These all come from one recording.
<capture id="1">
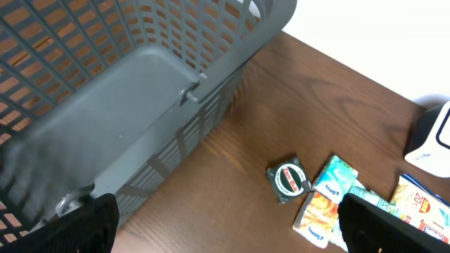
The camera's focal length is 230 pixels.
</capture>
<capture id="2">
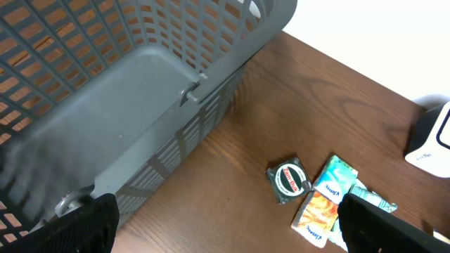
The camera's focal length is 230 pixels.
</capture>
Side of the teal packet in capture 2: right.
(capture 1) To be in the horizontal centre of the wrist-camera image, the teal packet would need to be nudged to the left.
